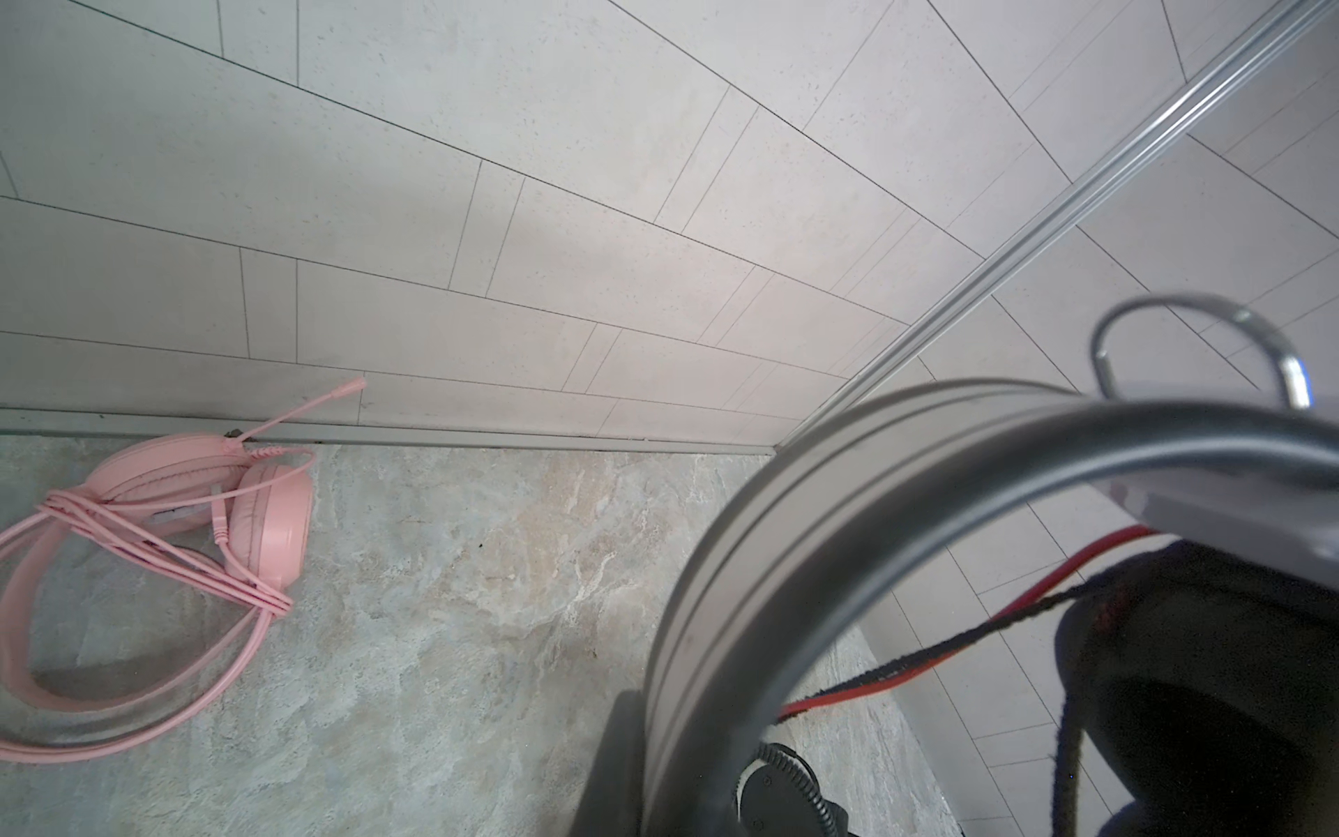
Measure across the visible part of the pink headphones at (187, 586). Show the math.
Physical size ≈ 19.1 cm
Edge pixels: (144, 442), (219, 694)
Size in pixels = √((219 - 144)² + (694 - 442)²) = 263 px
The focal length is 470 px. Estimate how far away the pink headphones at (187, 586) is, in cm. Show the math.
Distance from the camera = focal length · physical size / size in pixels = 470 · 19.1 / 263 = 34.1 cm
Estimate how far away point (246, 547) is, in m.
0.363
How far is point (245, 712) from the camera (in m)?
0.375
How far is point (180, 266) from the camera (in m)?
0.374
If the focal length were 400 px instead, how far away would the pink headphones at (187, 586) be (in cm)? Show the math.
Distance from the camera = focal length · physical size / size in pixels = 400 · 19.1 / 263 = 29.0 cm
